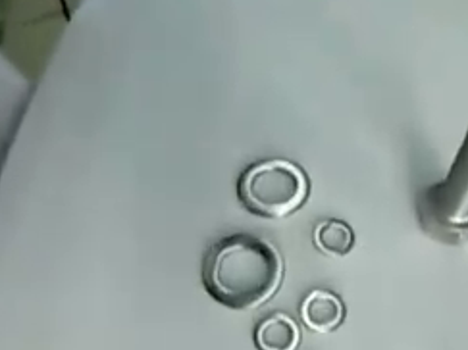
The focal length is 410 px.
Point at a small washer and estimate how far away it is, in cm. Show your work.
Location: (278, 166)
Endpoints: (237, 188), (309, 188)
Span in pixels = 309 - 237 = 72 px
Physical span ≈ 3.5 cm
Distance from the camera = focal length · physical span / span in pixels = 410 · 3.5 / 72 = 19.9 cm
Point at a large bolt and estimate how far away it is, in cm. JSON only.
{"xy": [447, 208], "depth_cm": 17.2}
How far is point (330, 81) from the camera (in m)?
0.250
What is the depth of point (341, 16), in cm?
30.0
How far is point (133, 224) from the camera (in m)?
0.193
